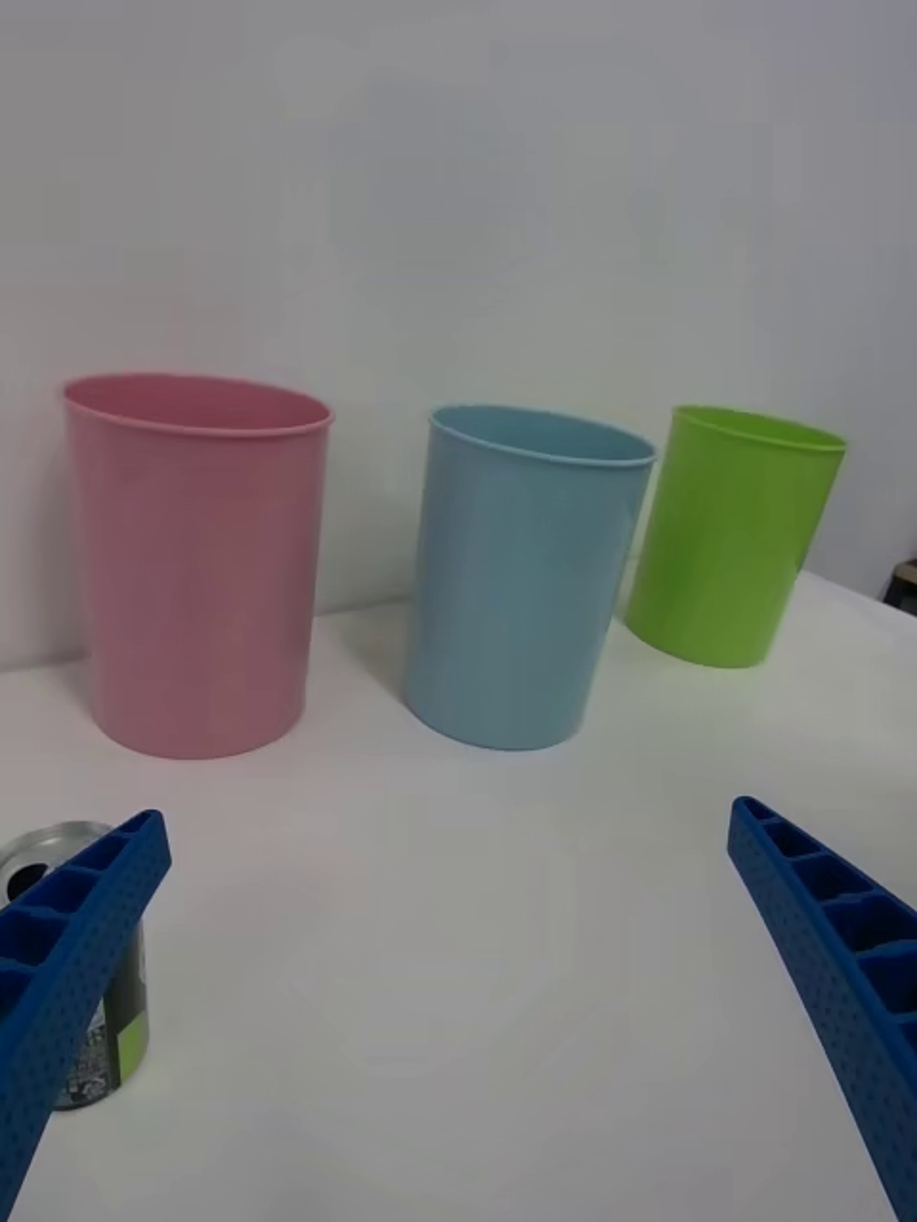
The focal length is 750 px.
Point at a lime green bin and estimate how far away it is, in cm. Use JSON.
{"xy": [730, 524], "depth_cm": 67.4}
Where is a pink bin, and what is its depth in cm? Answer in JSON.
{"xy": [199, 537], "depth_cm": 43.7}
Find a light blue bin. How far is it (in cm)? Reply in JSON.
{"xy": [524, 548], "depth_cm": 48.9}
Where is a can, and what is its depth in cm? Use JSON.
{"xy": [119, 1033], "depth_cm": 29.1}
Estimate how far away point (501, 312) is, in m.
0.684
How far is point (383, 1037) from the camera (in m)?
0.338
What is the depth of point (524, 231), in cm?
66.4
